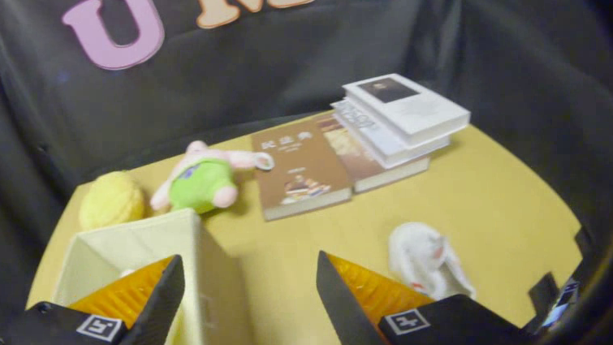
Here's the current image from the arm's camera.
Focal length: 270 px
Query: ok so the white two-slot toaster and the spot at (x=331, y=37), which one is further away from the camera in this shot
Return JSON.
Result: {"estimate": null}
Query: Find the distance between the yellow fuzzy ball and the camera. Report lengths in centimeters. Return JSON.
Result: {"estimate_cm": 44.2}
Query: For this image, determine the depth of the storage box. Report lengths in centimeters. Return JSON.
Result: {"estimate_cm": 22.3}
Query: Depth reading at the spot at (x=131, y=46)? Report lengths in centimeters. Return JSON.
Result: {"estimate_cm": 58.0}
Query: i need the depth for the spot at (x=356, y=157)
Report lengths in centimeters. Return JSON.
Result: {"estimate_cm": 54.2}
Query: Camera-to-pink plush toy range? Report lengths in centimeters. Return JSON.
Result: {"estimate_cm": 44.4}
